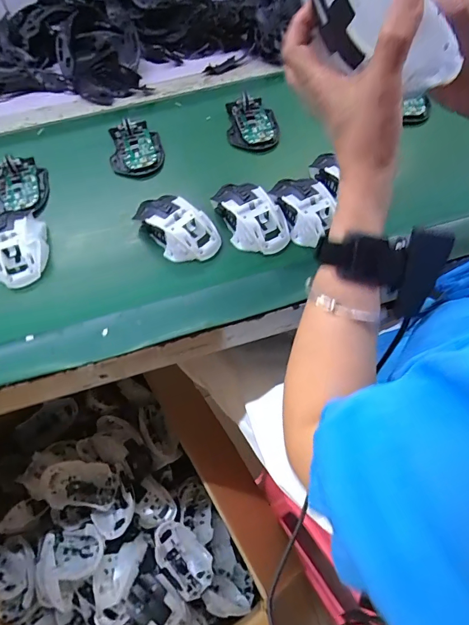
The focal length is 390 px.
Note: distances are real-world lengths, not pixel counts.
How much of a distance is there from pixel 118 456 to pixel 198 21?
0.768 metres

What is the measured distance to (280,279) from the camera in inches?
16.08

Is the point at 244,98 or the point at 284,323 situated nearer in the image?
the point at 284,323

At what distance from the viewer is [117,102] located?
627 millimetres

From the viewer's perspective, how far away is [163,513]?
0.651 m

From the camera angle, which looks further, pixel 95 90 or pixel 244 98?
pixel 95 90

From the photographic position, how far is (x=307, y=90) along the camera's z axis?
0.277 metres

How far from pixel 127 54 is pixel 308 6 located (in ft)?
1.573

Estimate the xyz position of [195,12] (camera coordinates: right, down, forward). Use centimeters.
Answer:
(-7.0, -53.6, 68.9)

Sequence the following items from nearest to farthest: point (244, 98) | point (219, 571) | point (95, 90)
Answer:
point (244, 98), point (95, 90), point (219, 571)

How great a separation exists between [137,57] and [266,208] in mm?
428

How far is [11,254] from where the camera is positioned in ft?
1.424

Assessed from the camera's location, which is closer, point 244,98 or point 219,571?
point 244,98

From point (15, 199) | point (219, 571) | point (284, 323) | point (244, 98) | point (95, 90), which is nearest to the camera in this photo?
point (284, 323)

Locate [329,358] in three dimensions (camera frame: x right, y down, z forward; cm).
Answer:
(6.9, 3.3, 28.1)

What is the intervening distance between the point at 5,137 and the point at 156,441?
575mm

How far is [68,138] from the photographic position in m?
0.583

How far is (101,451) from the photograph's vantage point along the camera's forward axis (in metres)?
0.659

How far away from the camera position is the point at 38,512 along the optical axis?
0.641m

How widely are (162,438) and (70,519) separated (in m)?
0.198

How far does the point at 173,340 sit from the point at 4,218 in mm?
259

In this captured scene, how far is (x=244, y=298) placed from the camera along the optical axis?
0.403 m

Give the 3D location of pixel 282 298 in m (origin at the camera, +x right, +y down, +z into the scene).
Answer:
(0.050, -0.014, 0.397)
